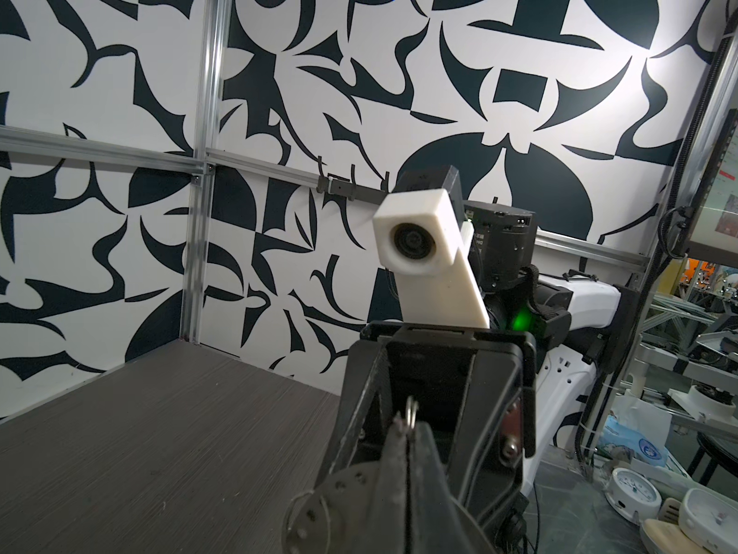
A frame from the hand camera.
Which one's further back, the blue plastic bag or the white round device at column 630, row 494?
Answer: the blue plastic bag
